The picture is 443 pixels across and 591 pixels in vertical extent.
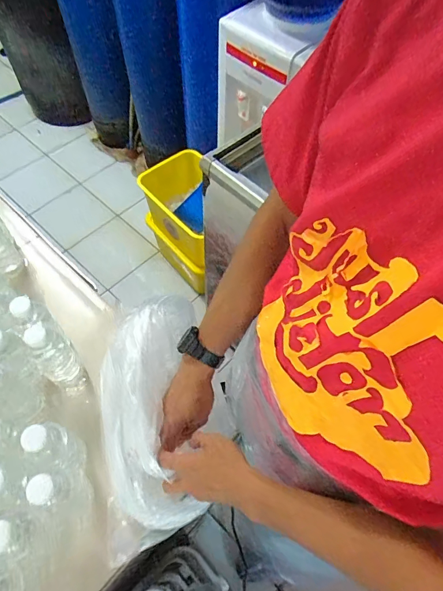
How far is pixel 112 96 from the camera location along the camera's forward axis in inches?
73.96

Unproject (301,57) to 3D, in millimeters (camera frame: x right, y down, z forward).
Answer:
(203, -605, 978)

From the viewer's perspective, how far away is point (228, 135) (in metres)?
1.292

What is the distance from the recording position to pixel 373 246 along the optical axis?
265mm

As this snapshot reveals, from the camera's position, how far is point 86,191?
6.872ft

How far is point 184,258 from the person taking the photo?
1.561 m

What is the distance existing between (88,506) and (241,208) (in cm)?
65.6

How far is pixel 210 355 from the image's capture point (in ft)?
1.799

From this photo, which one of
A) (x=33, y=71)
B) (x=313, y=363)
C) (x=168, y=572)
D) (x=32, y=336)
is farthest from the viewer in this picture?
(x=33, y=71)

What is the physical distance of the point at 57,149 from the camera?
2.140 meters

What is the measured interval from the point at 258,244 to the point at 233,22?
34.64 inches

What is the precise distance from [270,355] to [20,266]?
0.628 meters

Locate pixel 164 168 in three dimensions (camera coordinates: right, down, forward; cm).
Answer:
(-22.2, -49.0, 148.7)

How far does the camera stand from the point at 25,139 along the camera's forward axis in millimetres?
2194

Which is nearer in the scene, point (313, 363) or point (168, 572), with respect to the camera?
point (313, 363)

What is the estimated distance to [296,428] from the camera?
369 mm

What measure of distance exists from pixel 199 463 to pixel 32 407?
0.330m

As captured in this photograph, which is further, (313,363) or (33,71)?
(33,71)

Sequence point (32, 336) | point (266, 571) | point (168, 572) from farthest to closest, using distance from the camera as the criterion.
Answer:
point (266, 571) > point (168, 572) > point (32, 336)

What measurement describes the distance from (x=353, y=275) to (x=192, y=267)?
127.8 centimetres

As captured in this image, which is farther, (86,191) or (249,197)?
(86,191)

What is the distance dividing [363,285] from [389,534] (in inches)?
9.74

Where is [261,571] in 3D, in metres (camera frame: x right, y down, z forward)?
(0.119, 0.828, 1.157)
